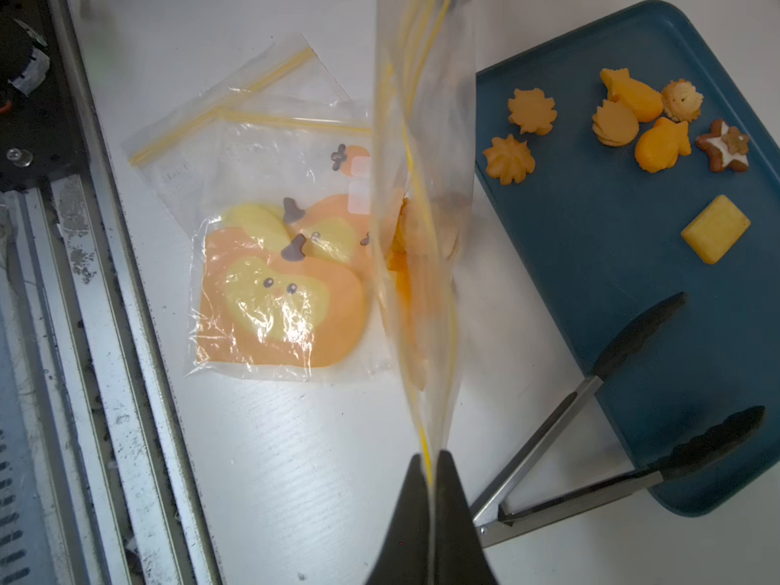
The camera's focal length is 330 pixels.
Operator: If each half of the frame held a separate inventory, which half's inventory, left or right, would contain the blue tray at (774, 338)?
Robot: right
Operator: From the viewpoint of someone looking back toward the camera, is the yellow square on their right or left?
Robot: left
